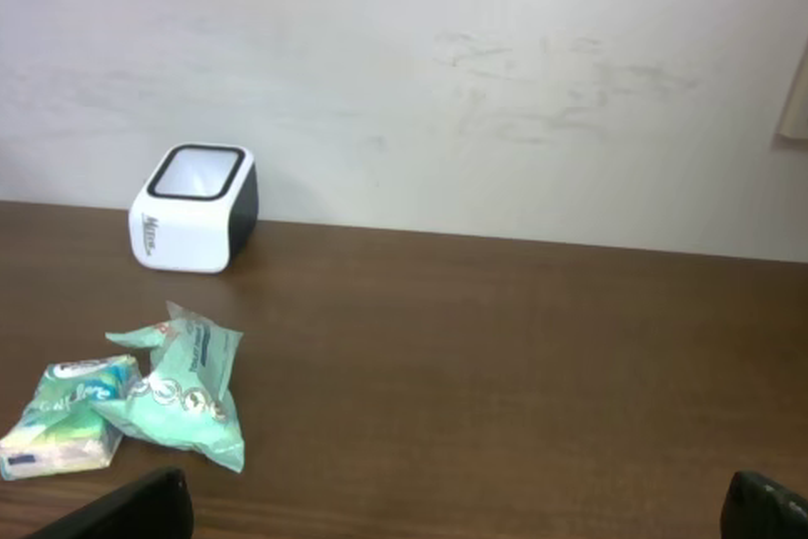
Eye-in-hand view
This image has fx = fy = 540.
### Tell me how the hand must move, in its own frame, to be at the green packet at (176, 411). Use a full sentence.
The TCP reaches the green packet at (176, 411) after a tool-frame translation of 15.5 cm to the left, 10.9 cm down and 17.2 cm forward.

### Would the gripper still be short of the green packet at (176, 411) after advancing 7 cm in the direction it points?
Yes.

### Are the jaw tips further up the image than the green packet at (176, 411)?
No.

